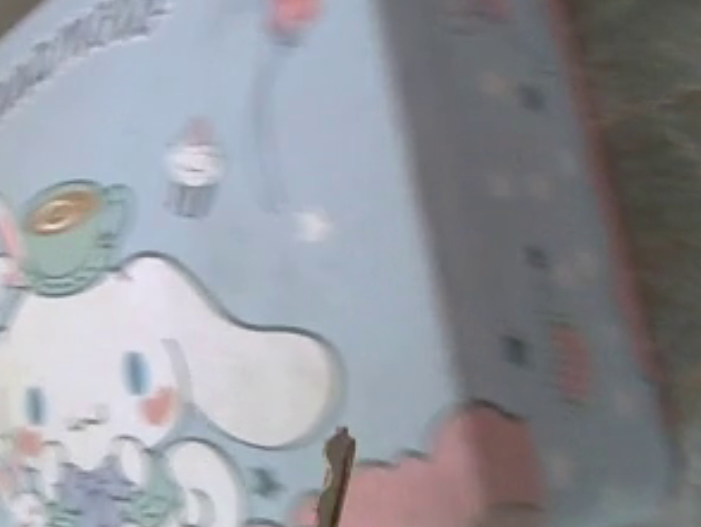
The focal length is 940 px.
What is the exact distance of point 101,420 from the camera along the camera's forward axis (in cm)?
17.6

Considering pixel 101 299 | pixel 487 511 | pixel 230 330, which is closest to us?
pixel 487 511

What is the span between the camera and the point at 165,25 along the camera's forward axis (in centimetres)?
16.8

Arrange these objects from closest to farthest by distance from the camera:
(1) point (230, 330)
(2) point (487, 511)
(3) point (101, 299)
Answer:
(2) point (487, 511)
(1) point (230, 330)
(3) point (101, 299)

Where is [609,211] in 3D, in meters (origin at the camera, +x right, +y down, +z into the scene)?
(0.051, -0.010, 0.192)

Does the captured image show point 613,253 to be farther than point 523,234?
Yes

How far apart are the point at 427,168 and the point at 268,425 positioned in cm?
4.8

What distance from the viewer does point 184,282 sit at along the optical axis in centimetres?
16.2

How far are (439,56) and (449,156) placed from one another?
1.8cm

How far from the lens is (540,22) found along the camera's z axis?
0.625 feet

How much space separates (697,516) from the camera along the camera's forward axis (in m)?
0.179

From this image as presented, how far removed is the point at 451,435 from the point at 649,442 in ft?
0.213

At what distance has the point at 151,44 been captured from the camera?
0.559 feet

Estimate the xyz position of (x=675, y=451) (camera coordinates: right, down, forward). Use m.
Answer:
(0.062, 0.036, 0.183)

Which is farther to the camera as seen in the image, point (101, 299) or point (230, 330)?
point (101, 299)

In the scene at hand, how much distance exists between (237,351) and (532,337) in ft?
0.155

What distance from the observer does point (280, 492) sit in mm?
145

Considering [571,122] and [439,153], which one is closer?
[439,153]

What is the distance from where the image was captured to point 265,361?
149 mm

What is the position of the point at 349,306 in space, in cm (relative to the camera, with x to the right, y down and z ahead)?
(0.0, 0.6, 13.8)

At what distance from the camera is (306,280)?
5.66 inches

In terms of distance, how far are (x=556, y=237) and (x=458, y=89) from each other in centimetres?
3.3
